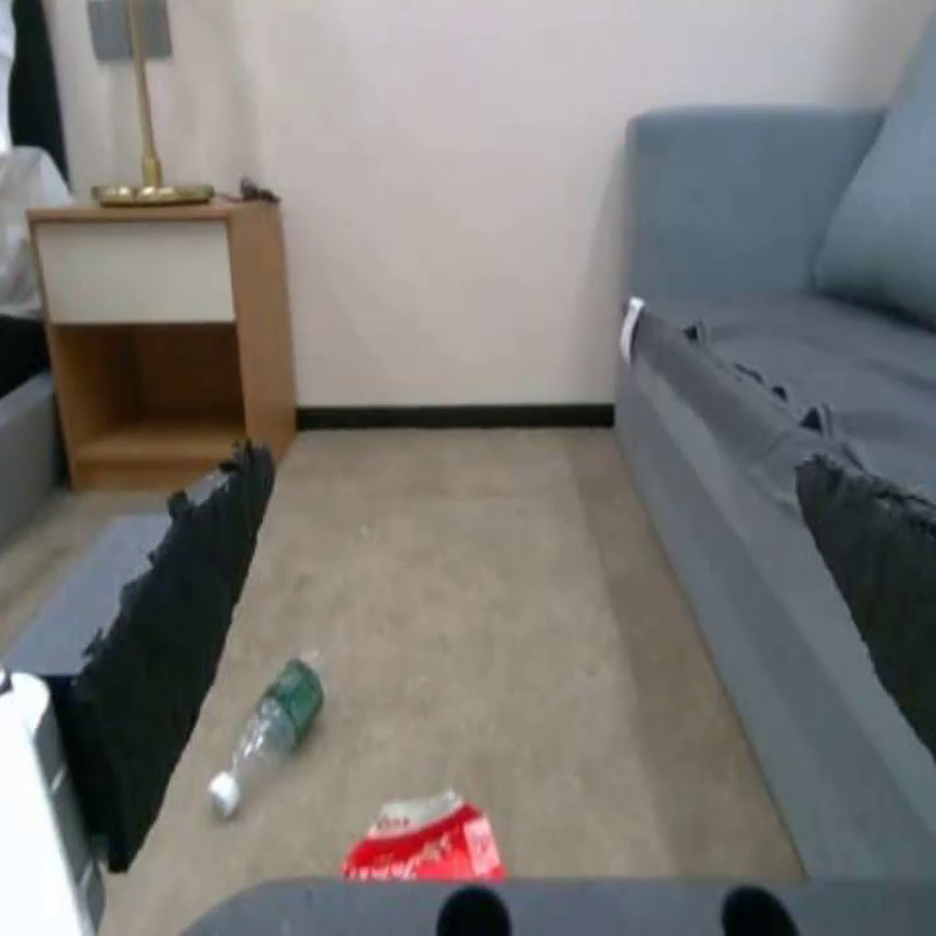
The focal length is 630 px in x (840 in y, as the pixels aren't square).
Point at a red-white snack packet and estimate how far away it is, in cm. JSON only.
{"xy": [425, 841], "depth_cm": 59.8}
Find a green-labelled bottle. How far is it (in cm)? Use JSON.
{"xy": [271, 732], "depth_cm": 71.3}
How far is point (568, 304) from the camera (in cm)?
156.6
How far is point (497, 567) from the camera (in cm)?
108.9
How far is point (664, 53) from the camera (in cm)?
143.0
